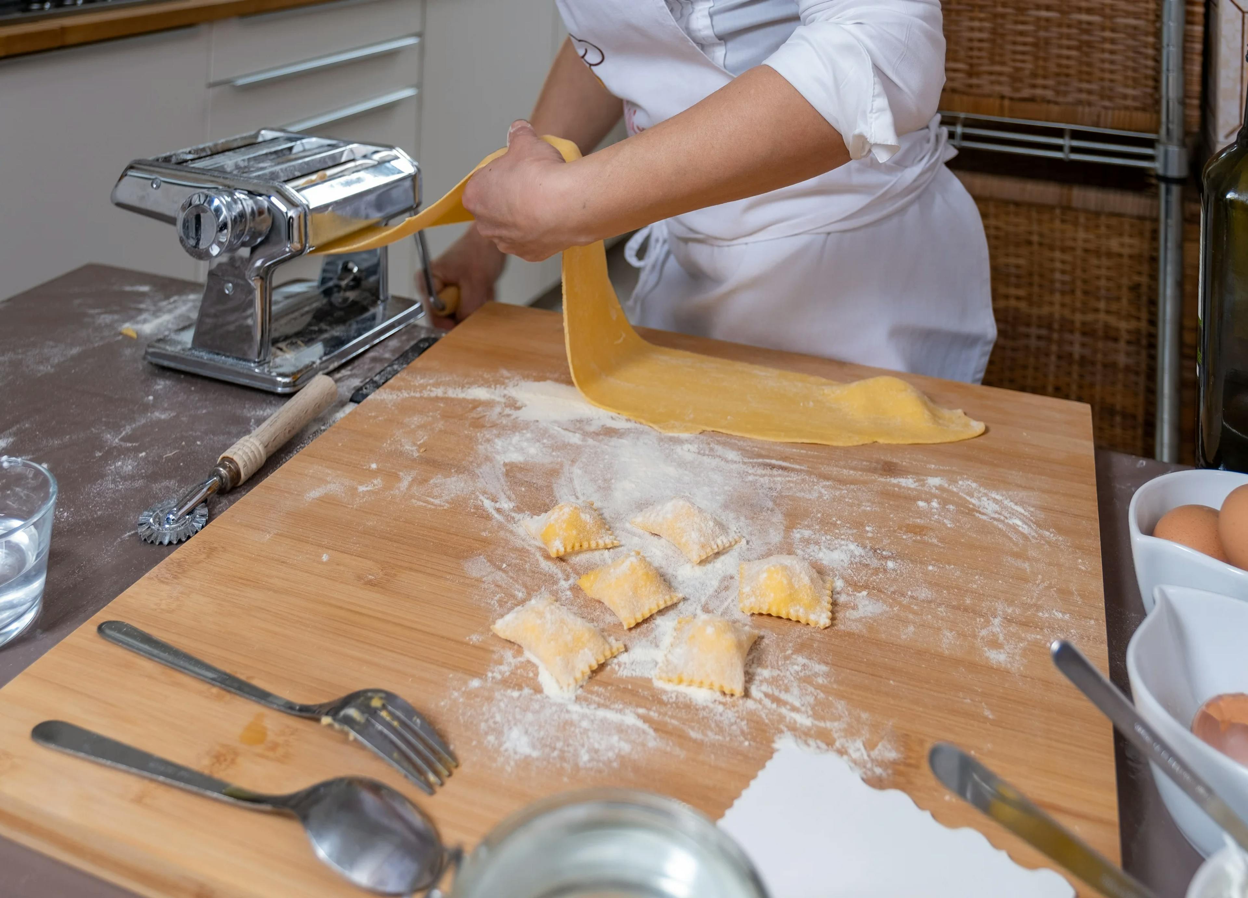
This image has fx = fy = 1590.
1. How far does the metal fork located at (x=340, y=713) lie from the point of view of this shot in millimeters? Return JSON.
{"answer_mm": 762}
2. Order the ravioli square located at (x=557, y=641) and the fluted pastry wheel cutter located at (x=236, y=465) by distance to the camera: which is closest? Return JSON.
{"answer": "ravioli square"}
3. What is the true length of the metal fork located at (x=340, y=713), not its size in pixels in millimeters? Return JSON.
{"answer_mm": 183}
